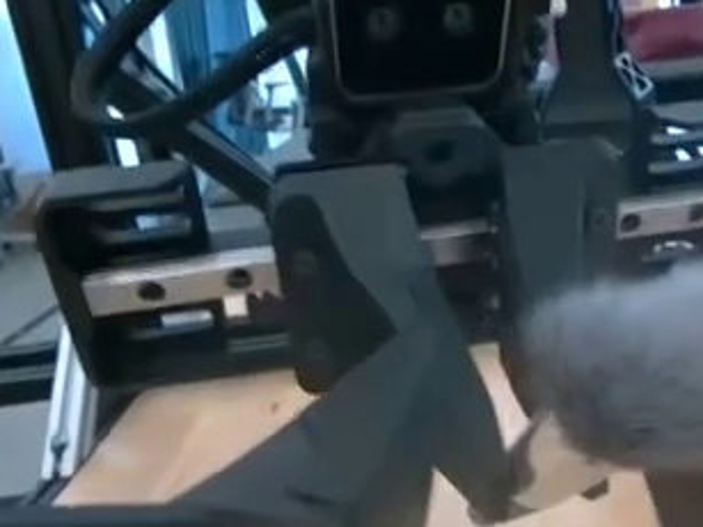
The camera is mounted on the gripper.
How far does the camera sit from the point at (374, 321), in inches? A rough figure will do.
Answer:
About 6 inches.
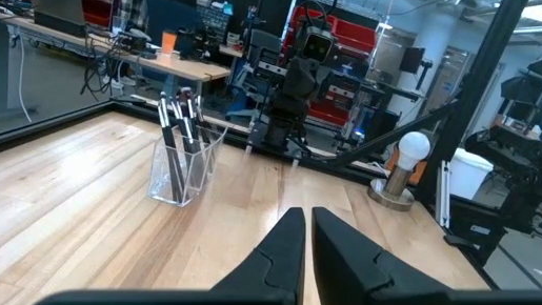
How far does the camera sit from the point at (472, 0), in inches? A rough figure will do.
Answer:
About 160 inches.
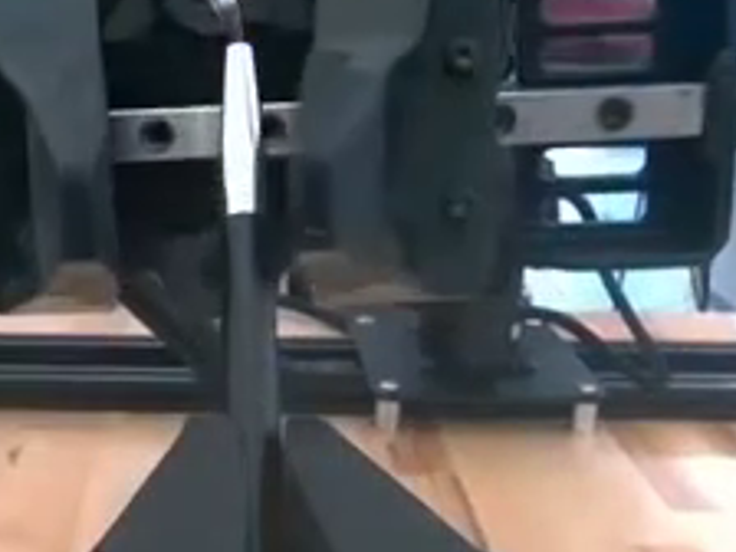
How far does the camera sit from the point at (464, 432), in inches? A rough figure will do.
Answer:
About 24 inches.
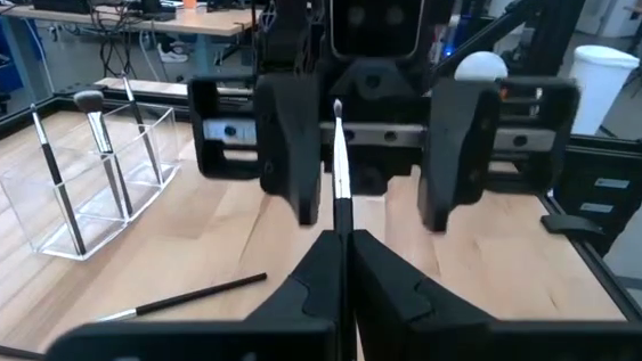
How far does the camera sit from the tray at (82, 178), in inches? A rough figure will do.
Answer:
About 17 inches.
